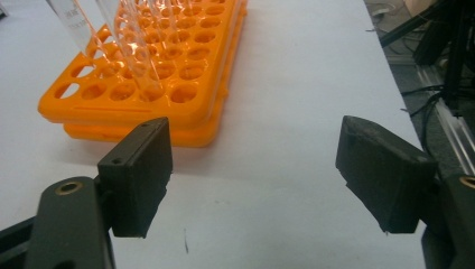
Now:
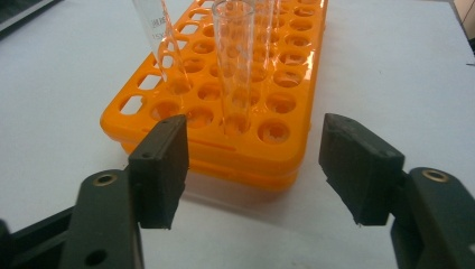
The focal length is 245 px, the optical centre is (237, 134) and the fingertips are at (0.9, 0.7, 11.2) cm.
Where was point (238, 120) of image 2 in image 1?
[153, 89]
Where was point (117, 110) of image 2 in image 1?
[53, 96]
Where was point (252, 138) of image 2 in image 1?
[166, 101]
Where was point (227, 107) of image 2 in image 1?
[145, 81]
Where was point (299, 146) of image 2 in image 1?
[204, 100]
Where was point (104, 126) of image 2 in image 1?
[42, 110]
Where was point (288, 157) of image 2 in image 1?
[195, 109]
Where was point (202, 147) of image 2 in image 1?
[123, 113]
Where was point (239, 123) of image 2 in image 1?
[154, 92]
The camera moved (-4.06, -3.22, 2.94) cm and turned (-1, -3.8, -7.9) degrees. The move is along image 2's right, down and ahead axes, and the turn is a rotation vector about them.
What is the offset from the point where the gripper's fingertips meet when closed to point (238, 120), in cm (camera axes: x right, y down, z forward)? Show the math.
Match in image 1: (153, 89)
Lens distortion: small
With the camera's turn undone = (153, 89) rotated by (1, 3.8, 7.9) degrees = (178, 76)
Shift in x = 178 − 238 = -60 px
Pixels from centre = 178 − 237 = -59 px
Depth = (focal length × move right − pixels from centre × move ahead) / shift = (245 × (-4.06) − (-59) × 2.94) / (-60) = (-994.7 − (-173.46)) / (-60) = -821.24 / (-60) = 13.7 cm
Right of the camera = (x − centre x) × depth / focal length = (238 − 237) × 13.7 / 245 = 0.1 cm
Down from the camera = (y − centre y) × depth / focal length = (120 − 134) × 13.7 / 245 = -0.8 cm
Offset = (right, down, depth) − fingertips = (0.1, -0.8, 13.7) − (0.9, 0.7, 11.2) = (-0.8, -1.5, 2.5) cm
Is that point where the fingertips would close? no
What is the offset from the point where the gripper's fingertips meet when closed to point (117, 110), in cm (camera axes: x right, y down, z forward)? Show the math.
Match in image 1: (53, 96)
Lens distortion: small
With the camera's turn undone = (53, 96) rotated by (1, 3.8, 7.9) degrees = (83, 71)
Shift in y = 71 − 110 = -39 px
Pixels from centre = 71 − 134 = -63 px
Depth = (focal length × move down − pixels from centre × move ahead) / shift = (245 × (-3.22) − (-63) × 2.94) / (-39) = (-788.9 − (-185.22)) / (-39) = -603.68 / (-39) = 15.5 cm
Right of the camera = (x − centre x) × depth / focal length = (117 − 237) × 15.5 / 245 = -7.6 cm
Down from the camera = (y − centre y) × depth / focal length = (110 − 134) × 15.5 / 245 = -1.5 cm
Offset = (right, down, depth) − fingertips = (-7.6, -1.5, 15.5) − (0.9, 0.7, 11.2) = (-8.5, -2.2, 4.3) cm
Is that point where the fingertips would close? no
